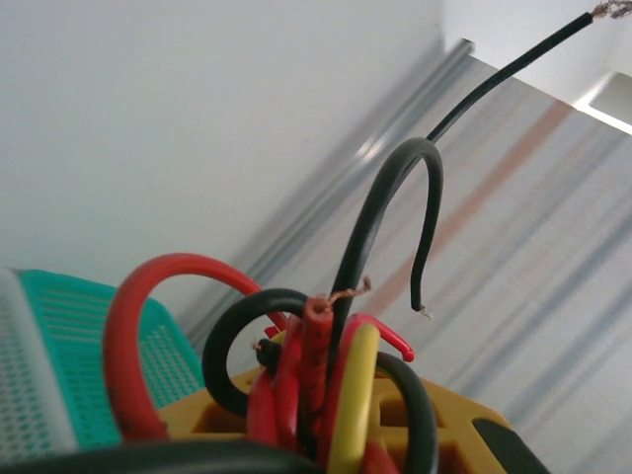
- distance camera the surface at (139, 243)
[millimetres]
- Approximately 684 millimetres.
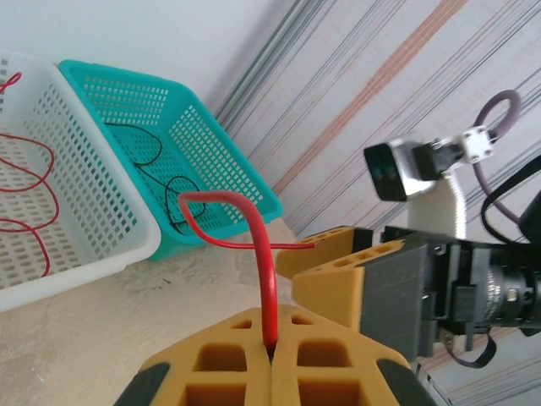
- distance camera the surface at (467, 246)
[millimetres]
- Approximately 175 millimetres.
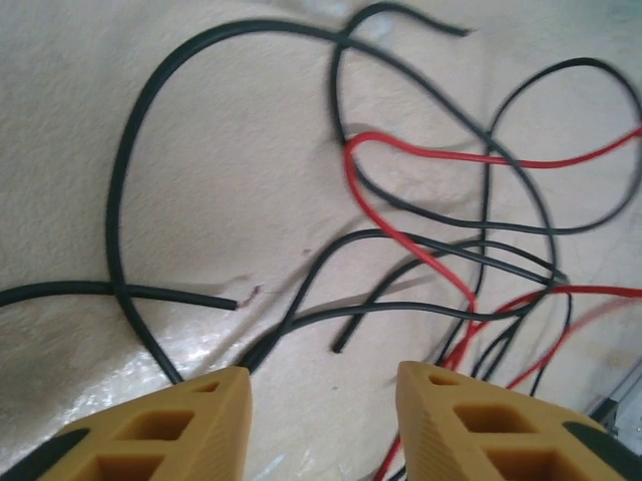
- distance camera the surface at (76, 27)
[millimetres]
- Approximately 85 millimetres.
